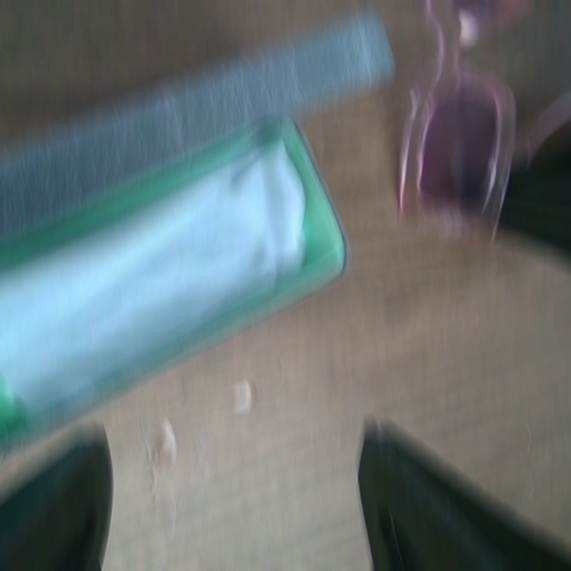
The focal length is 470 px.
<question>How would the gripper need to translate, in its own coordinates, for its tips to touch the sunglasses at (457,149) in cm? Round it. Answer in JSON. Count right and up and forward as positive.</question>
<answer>{"right_cm": 11, "up_cm": 4, "forward_cm": 17}</answer>
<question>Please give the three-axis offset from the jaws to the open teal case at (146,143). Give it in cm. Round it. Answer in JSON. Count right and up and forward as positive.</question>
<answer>{"right_cm": -2, "up_cm": 6, "forward_cm": 4}</answer>
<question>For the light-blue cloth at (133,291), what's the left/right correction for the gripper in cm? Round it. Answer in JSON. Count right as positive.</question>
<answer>{"right_cm": -4}</answer>
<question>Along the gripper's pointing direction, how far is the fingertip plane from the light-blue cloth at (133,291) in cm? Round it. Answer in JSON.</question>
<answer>{"result_cm": 10}</answer>
